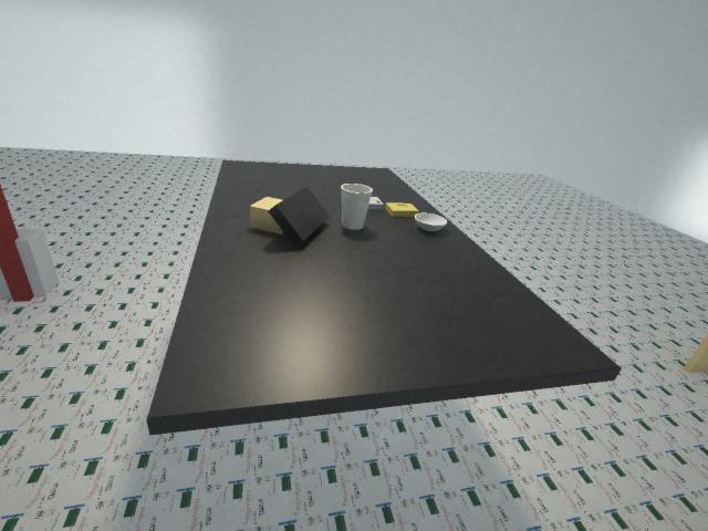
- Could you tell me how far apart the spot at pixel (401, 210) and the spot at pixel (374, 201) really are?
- 9.4 cm.
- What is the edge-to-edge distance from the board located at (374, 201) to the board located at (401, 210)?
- 1.2 cm.
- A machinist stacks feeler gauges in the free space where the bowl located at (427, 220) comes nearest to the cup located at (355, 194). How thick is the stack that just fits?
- 13.9 cm.
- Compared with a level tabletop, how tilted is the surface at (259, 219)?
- 90 deg.
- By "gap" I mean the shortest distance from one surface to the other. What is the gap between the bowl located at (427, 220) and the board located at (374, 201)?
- 12.5 cm.
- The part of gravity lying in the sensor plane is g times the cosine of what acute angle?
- 28 deg.
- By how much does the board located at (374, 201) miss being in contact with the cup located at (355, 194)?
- 11.5 cm.
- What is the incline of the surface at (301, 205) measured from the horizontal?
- 46 deg.
